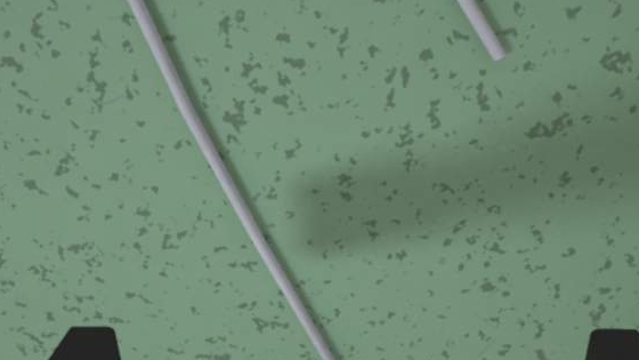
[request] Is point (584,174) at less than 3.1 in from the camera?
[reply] No.
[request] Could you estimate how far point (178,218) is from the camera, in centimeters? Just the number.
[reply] 17.7
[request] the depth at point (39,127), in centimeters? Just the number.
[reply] 16.4
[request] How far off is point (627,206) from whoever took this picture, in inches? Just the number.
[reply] 6.8
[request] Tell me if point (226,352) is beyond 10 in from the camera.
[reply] No.
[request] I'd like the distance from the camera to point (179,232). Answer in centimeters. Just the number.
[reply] 17.9
